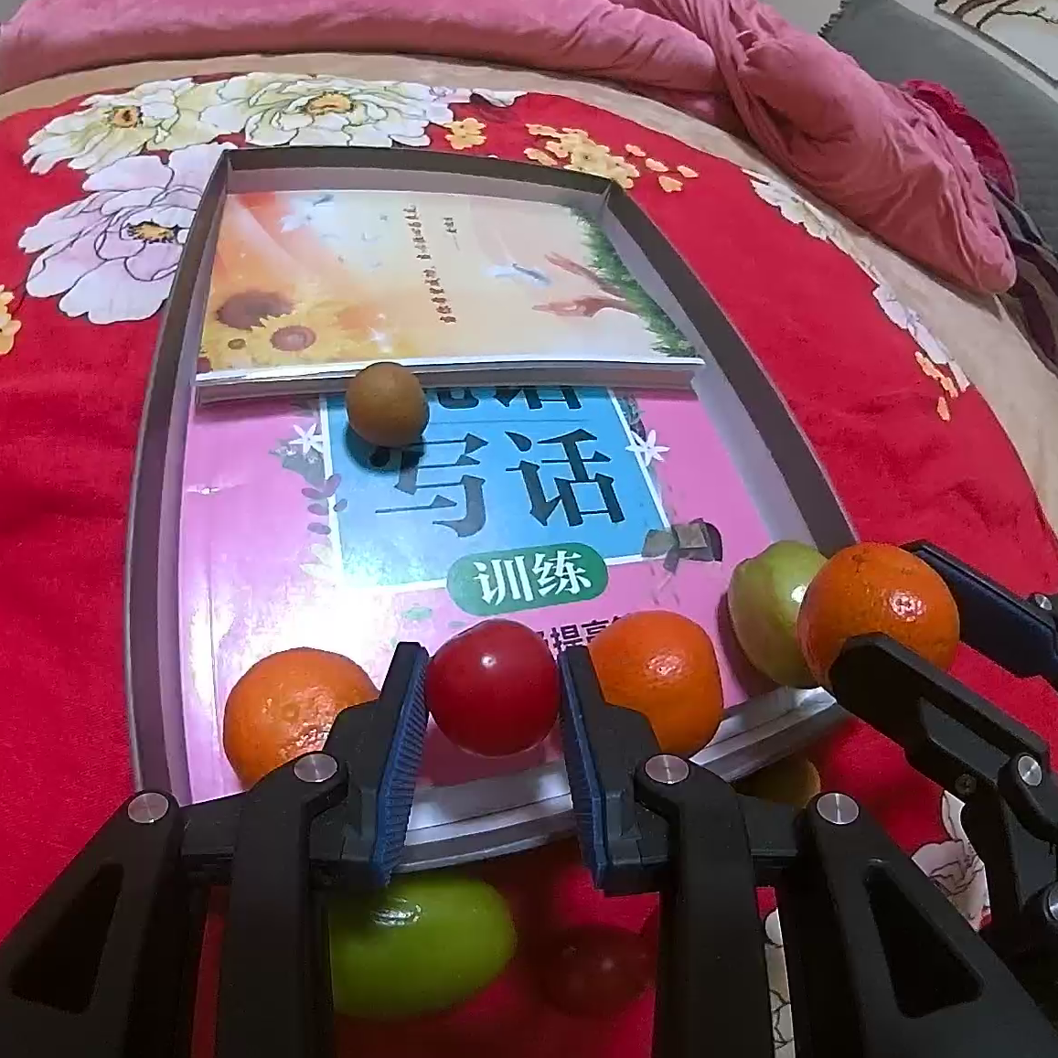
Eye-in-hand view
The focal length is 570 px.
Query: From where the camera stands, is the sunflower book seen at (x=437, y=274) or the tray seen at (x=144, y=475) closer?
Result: The tray is the nearer one.
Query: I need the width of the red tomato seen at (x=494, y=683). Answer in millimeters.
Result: The red tomato seen at (x=494, y=683): about 28 millimeters.
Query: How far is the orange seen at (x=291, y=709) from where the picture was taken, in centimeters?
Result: Maybe 10.5 centimeters.
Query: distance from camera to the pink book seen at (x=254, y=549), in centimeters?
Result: I'd estimate 15.2 centimeters.
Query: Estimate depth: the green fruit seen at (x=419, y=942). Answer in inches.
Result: 3.6 inches or so.
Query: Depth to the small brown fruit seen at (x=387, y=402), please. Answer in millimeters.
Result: 166 millimeters from the camera.
